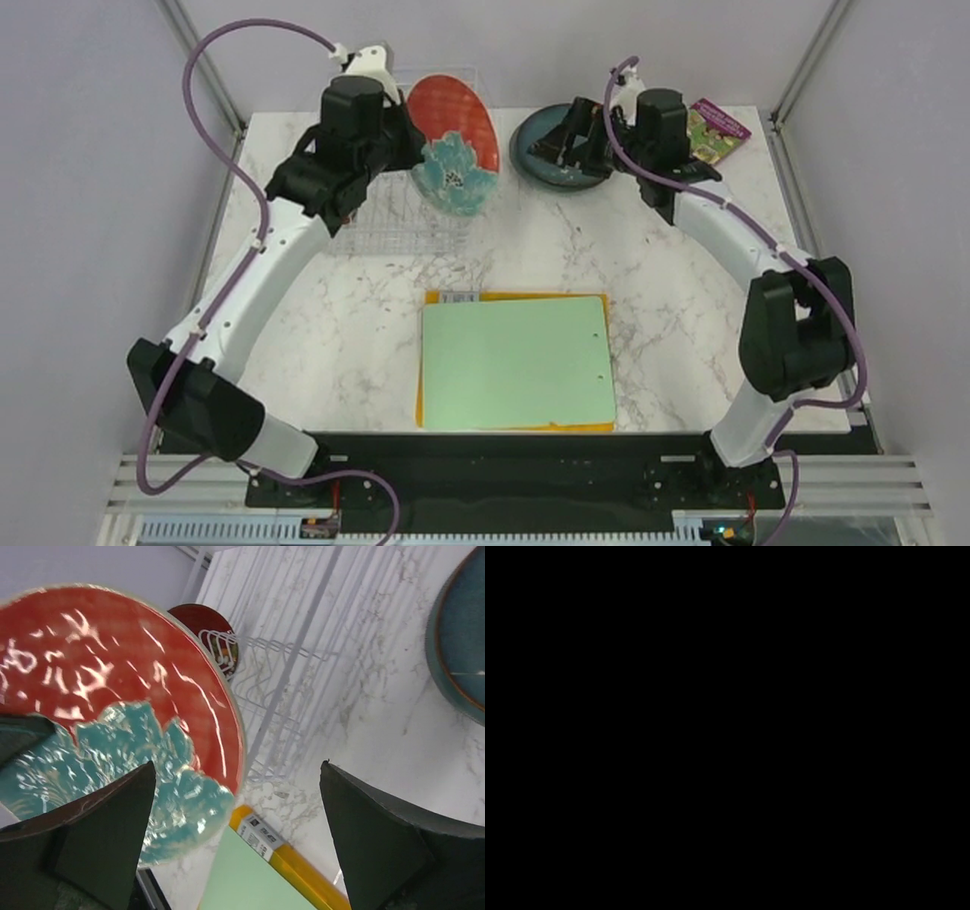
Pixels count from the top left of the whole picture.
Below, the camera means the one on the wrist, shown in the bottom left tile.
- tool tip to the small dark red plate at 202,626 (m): 0.410
